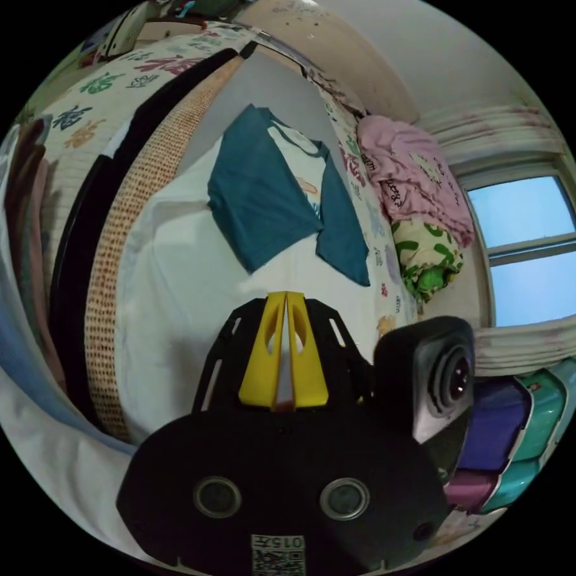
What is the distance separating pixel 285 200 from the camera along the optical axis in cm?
27.8

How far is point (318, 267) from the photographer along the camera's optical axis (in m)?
0.312

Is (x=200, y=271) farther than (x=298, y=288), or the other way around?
(x=298, y=288)

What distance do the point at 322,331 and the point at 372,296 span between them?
0.412m

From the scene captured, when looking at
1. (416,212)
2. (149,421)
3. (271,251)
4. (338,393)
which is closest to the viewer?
(338,393)

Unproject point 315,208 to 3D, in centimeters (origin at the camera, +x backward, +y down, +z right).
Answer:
(-33.0, -15.7, 5.5)

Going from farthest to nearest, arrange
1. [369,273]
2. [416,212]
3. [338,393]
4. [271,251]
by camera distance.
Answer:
1. [416,212]
2. [369,273]
3. [271,251]
4. [338,393]

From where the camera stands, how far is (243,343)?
8.0 cm

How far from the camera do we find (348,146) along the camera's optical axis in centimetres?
59.2

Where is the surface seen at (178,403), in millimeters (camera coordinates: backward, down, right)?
(-147, 125, -118)

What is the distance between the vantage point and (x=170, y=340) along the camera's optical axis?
156 mm

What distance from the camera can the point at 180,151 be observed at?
179 millimetres

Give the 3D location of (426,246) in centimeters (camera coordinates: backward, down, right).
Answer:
(-61.8, -17.7, 59.7)

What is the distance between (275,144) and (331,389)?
15.39 inches

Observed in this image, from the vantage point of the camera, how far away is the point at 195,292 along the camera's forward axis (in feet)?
0.591

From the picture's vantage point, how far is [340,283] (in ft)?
1.143

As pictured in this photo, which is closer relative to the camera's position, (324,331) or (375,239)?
(324,331)

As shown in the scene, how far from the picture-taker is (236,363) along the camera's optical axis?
7.1cm

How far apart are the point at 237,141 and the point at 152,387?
1.182ft

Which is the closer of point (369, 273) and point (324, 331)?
point (324, 331)

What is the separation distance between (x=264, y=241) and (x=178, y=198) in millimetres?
125

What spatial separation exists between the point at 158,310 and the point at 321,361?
0.168m

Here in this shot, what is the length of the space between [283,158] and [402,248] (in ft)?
2.133
